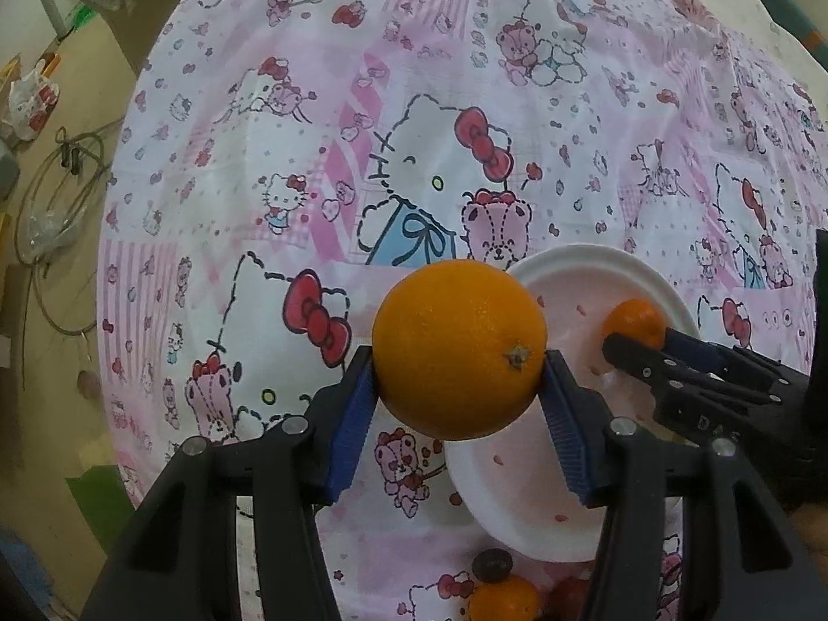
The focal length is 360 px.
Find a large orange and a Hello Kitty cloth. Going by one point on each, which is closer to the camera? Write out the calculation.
Large orange: pixel (457, 334), depth ~ 10.0 cm
Hello Kitty cloth: pixel (392, 84), depth ~ 23.6 cm
Comparison: 10.0 < 23.6
Answer: large orange
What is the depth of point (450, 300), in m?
0.105
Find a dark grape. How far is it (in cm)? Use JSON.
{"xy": [492, 565], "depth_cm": 14.9}
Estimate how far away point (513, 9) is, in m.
0.289
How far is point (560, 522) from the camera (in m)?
0.167
